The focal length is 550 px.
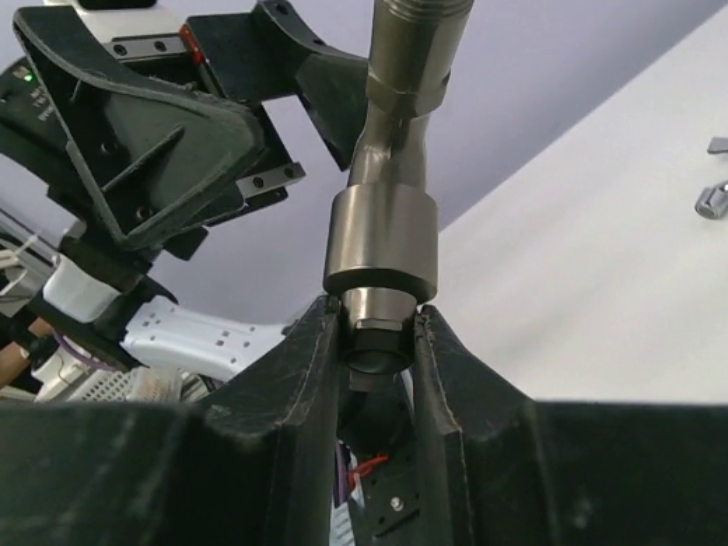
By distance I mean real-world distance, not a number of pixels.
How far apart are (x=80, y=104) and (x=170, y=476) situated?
21.0 centimetres

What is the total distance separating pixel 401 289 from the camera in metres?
0.133

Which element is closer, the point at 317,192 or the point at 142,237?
the point at 142,237

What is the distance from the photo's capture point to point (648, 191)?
52.1 centimetres

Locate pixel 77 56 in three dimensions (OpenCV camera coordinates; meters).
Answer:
(-0.105, -0.079, 0.200)

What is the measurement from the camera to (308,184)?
0.739 meters

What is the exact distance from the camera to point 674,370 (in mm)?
394

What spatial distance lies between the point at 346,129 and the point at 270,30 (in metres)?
0.069

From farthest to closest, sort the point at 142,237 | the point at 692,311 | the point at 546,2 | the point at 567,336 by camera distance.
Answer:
1. the point at 546,2
2. the point at 567,336
3. the point at 692,311
4. the point at 142,237

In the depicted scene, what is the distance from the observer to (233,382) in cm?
9.2

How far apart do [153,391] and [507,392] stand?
79.8 centimetres

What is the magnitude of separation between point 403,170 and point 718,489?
0.117 meters

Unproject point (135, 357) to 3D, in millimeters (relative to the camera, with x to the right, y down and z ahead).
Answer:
(-234, 86, 573)

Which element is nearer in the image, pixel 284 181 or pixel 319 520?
pixel 319 520

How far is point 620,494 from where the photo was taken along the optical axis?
0.031 m

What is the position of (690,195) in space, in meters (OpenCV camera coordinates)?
(0.299, -0.071, 0.483)

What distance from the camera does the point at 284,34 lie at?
27.5 cm

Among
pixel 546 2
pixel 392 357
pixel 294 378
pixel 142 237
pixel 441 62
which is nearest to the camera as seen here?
pixel 294 378

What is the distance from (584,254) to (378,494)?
0.977 ft

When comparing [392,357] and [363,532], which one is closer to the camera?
[392,357]

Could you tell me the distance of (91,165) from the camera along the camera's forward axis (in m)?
0.207

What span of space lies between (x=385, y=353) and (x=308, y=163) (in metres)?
0.617

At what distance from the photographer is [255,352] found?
0.491 metres
